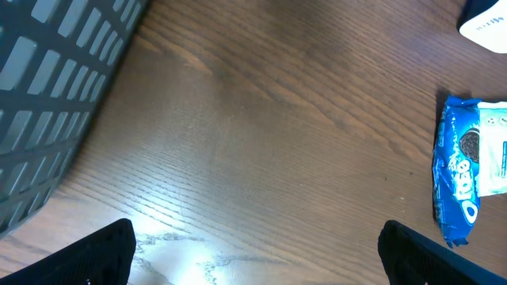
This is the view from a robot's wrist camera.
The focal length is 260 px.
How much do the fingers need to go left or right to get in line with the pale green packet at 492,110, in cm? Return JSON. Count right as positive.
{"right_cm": 32.0}
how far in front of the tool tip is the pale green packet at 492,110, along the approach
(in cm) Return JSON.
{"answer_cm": 25.9}
